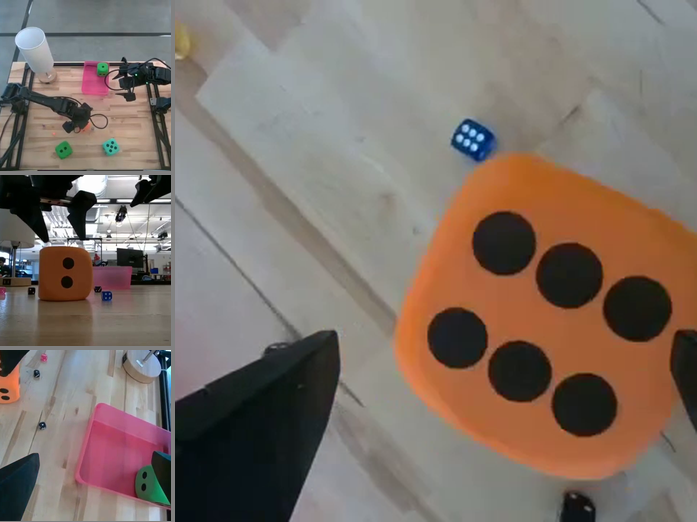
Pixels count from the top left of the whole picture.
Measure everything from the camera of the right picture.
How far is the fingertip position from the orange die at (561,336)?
About 2.0 centimeters
